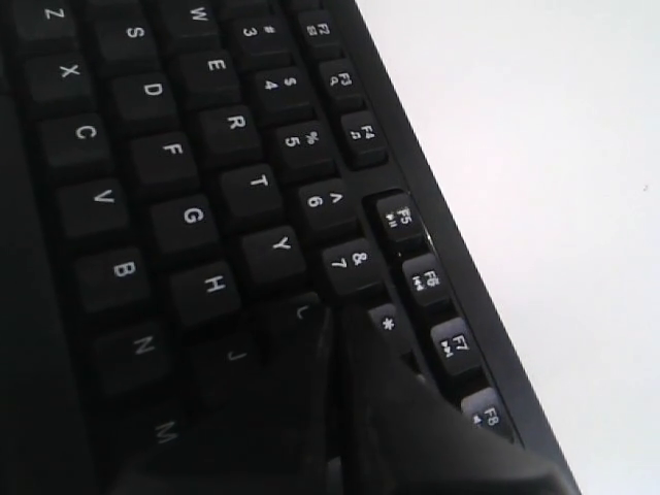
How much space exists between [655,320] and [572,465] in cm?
6.7

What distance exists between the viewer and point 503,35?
0.219 m

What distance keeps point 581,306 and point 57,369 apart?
0.540ft

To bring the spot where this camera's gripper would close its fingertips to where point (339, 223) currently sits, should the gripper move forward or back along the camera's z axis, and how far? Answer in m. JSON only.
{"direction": "forward", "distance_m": 0.020}

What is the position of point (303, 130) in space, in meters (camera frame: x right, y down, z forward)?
(-0.007, -0.028, 0.148)

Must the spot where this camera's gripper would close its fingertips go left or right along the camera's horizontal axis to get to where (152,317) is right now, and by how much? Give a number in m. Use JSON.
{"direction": "left", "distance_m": 0.044}

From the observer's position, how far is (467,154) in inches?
7.52

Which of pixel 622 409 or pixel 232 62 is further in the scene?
pixel 622 409

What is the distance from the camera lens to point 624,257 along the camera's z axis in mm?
196

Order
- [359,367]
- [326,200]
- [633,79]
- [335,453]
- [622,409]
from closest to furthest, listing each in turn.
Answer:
[359,367]
[335,453]
[326,200]
[622,409]
[633,79]

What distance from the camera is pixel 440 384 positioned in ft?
0.437

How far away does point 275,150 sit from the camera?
144 mm

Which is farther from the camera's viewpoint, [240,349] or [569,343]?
[569,343]

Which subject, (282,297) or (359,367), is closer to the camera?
(359,367)

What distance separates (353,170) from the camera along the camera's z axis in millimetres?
151

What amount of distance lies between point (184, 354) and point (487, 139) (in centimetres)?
13.7

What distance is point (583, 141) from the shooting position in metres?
0.211

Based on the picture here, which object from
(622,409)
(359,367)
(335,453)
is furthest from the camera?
(622,409)

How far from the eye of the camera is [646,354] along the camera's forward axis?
0.184 m

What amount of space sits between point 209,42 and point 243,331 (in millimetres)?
86

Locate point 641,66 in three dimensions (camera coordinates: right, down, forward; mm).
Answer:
(146, -75, 240)

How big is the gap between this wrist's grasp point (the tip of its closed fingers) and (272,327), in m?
0.019

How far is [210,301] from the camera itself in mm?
124

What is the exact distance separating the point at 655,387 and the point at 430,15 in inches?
6.42

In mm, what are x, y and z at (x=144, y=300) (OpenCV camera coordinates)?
(-44, 18, 121)

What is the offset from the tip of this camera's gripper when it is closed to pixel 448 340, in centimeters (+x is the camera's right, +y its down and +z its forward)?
(3.0, -0.3, 1.6)

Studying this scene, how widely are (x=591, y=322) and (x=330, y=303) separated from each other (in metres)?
0.106
